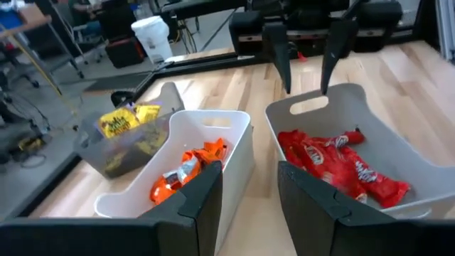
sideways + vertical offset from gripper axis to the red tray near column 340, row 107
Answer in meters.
right by 0.153, down by 0.028

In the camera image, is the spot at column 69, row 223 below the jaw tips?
yes

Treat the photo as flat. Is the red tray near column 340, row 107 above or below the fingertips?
above

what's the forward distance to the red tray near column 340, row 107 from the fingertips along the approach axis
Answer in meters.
0.235

